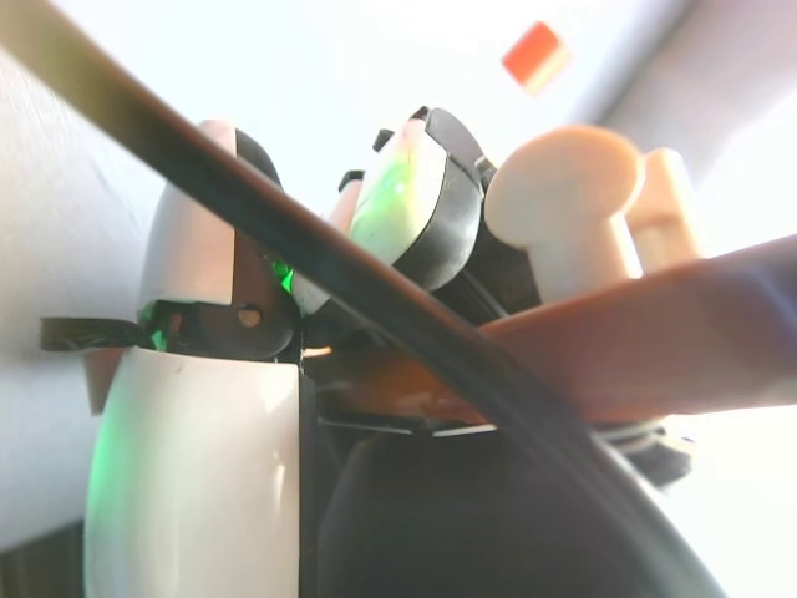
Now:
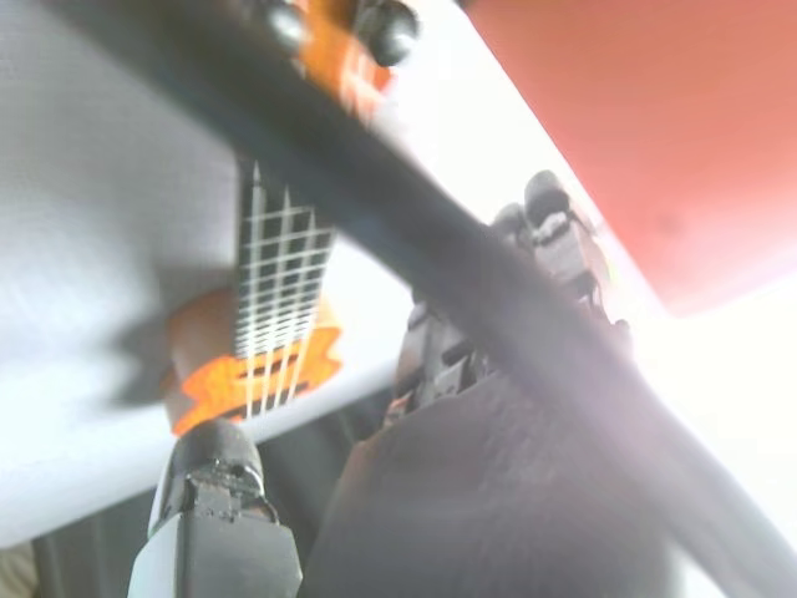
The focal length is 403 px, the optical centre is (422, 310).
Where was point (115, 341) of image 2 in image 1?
out of view
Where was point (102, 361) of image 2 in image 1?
out of view
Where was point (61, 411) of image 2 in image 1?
out of view
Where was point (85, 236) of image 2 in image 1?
out of view
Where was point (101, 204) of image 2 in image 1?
out of view
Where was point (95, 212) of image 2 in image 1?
out of view
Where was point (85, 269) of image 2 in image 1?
out of view
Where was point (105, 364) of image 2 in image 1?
out of view
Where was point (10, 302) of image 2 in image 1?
out of view
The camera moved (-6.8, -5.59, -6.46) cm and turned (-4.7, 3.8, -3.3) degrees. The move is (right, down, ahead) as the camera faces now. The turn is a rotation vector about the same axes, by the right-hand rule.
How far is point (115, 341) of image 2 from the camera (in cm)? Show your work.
Same point in image 1: out of view, so can't triangulate
Estimated depth ≈ 19.4 cm
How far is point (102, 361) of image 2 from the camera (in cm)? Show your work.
Same point in image 1: out of view, so can't triangulate
Estimated depth ≈ 20.3 cm
